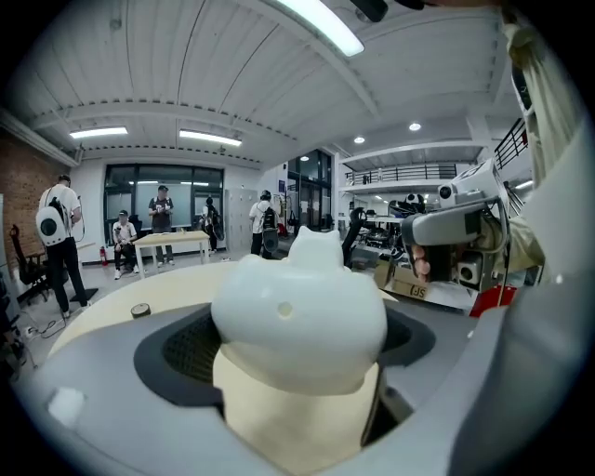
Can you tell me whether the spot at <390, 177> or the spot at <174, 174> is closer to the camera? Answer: The spot at <174, 174>.
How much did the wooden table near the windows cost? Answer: Can't tell from the photo
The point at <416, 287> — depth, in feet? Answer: Around 4.0 ft.
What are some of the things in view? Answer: People, a table, ceiling lights, windows, a robot arm
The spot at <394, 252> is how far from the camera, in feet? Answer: Around 4.8 ft.
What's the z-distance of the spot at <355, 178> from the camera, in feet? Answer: Around 7.8 ft.
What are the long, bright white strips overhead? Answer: They are ceiling lights.
